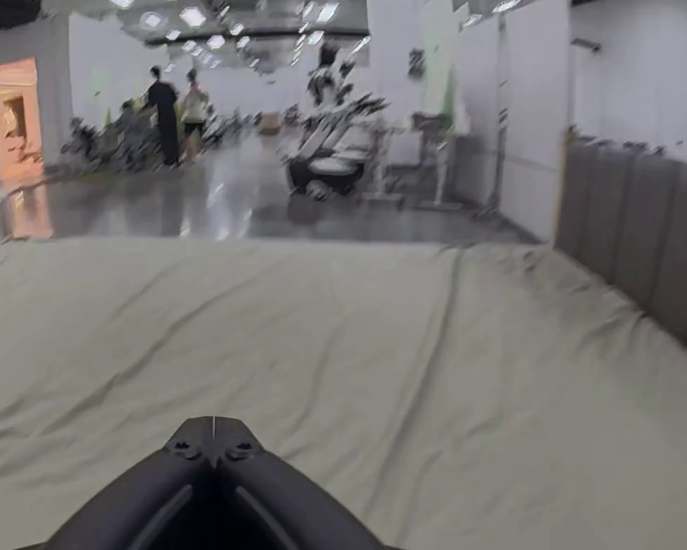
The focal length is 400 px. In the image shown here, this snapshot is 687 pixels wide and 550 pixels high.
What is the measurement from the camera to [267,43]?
277.76 inches

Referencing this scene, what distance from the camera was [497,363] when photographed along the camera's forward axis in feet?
2.09

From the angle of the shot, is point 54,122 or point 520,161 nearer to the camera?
point 520,161

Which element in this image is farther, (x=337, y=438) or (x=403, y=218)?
(x=403, y=218)

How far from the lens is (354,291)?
863mm

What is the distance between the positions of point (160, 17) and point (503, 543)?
9148mm

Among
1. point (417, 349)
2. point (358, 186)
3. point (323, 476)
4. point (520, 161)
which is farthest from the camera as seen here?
point (358, 186)

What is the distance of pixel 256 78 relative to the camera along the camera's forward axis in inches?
276.38

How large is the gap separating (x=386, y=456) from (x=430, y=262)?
0.71m

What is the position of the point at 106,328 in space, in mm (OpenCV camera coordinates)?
(-406, 100, 605)

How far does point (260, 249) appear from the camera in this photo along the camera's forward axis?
108.7cm

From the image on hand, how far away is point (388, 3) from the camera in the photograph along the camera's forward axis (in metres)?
5.34

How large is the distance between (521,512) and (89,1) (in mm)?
9841

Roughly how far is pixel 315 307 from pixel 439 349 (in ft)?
0.83

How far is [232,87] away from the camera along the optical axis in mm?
6962

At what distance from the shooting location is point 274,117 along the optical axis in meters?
7.25

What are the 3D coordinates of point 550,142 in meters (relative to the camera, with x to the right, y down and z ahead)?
(1.573, -0.902, 2.646)

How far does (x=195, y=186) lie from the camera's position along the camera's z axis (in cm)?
470.7

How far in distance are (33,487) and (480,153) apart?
4156 millimetres

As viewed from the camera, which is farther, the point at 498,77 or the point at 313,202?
the point at 313,202

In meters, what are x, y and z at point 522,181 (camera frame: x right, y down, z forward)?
(1.520, -0.722, 3.117)

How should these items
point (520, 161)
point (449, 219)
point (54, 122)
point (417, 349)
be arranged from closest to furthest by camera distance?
1. point (417, 349)
2. point (520, 161)
3. point (449, 219)
4. point (54, 122)

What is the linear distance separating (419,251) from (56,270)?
1.00 metres
